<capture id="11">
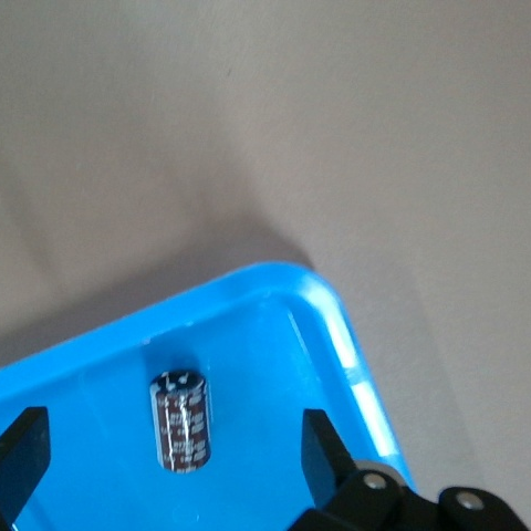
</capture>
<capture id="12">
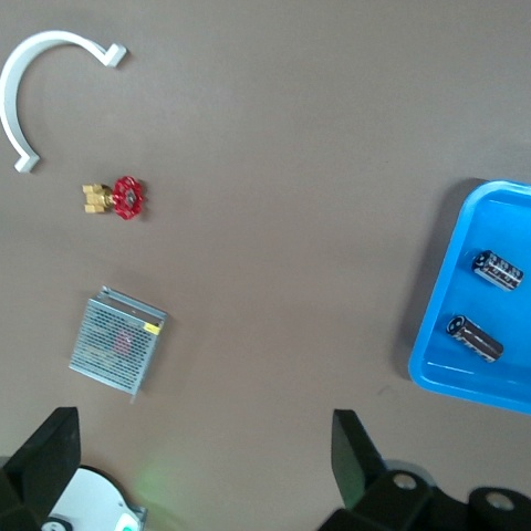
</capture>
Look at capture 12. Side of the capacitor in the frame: right.
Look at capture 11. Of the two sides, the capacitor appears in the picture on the left.
